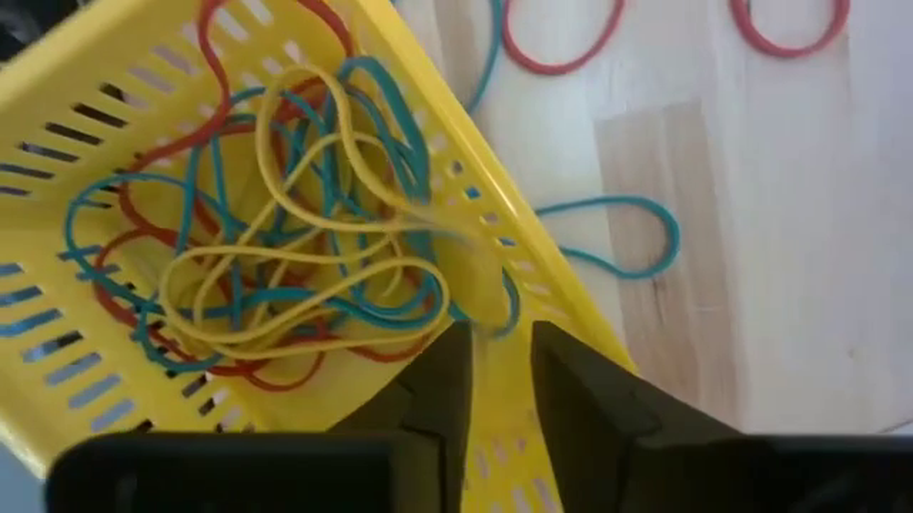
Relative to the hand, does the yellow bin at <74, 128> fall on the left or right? left
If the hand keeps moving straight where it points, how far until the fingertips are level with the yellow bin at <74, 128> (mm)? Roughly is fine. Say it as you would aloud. nine millimetres
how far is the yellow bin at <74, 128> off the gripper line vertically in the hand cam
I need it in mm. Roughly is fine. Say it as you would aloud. up by forty-seven millimetres
